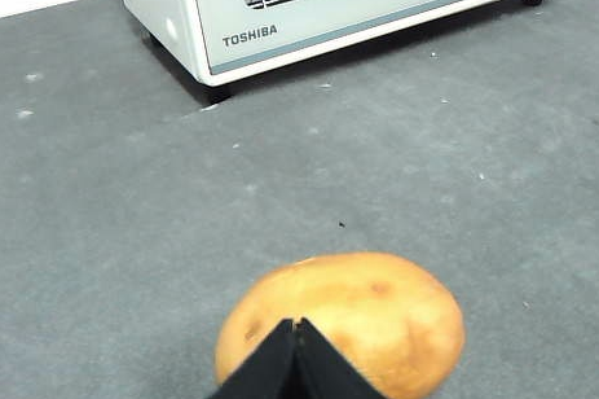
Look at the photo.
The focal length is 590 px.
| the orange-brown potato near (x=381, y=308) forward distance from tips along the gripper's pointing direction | 7.0 cm |
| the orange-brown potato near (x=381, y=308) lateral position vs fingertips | 2.8 cm right |
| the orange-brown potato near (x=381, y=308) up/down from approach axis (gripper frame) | 2.6 cm down |
